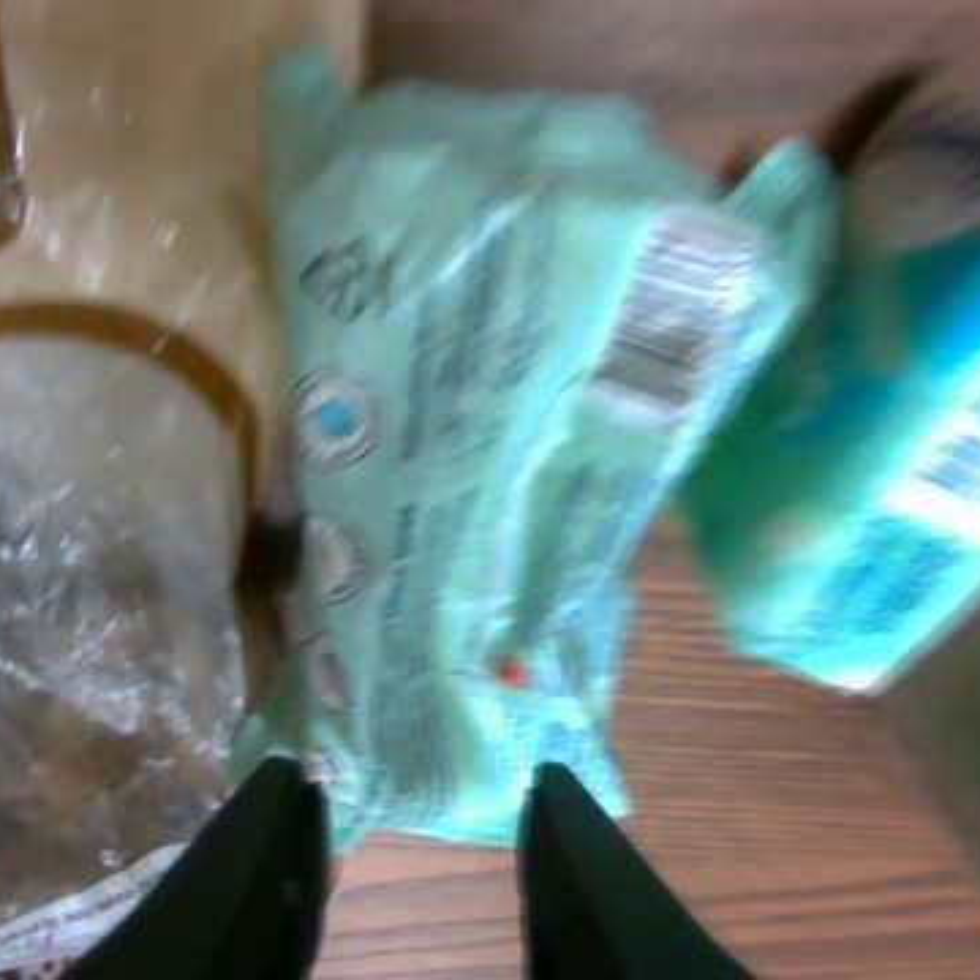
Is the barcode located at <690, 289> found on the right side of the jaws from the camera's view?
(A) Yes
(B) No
A
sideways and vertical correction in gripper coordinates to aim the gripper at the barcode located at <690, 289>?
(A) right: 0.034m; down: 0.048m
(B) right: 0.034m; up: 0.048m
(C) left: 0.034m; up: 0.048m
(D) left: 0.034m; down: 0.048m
B
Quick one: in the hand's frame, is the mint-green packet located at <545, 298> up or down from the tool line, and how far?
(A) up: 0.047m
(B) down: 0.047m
A
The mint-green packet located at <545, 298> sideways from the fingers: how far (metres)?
Right: 0.017m.
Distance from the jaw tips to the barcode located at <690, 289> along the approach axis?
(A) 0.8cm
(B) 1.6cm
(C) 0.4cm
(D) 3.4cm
D
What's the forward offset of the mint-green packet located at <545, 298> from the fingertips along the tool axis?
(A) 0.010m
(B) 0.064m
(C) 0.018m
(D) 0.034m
D
